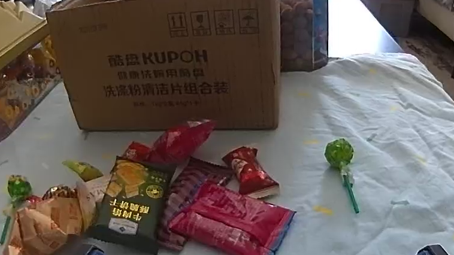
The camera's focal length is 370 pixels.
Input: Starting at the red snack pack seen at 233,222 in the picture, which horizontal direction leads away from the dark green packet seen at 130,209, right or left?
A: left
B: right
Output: B
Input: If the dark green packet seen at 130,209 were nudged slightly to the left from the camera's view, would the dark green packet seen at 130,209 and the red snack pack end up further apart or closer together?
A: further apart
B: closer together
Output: A
